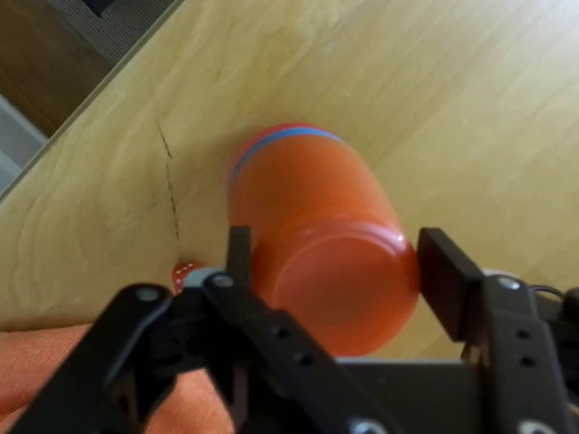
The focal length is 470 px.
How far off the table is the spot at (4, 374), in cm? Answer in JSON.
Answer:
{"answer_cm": 1.5}
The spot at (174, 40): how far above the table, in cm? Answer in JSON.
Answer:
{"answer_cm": 0.0}
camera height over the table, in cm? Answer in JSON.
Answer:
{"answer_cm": 27.8}
